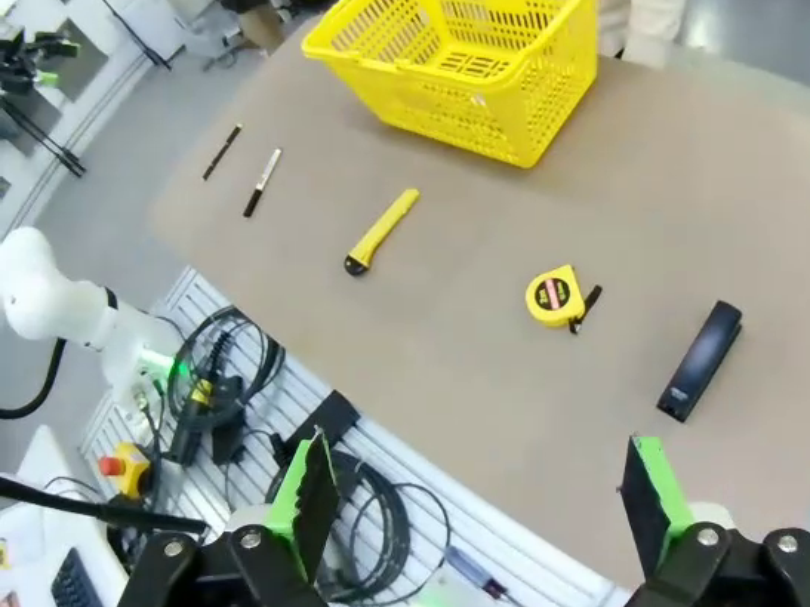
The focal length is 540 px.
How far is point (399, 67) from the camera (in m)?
0.552
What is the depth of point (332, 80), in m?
0.996
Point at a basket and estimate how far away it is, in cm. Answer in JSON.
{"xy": [465, 45], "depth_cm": 80.2}
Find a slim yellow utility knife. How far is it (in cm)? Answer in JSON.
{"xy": [360, 256], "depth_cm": 71.5}
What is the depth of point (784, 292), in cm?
48.4
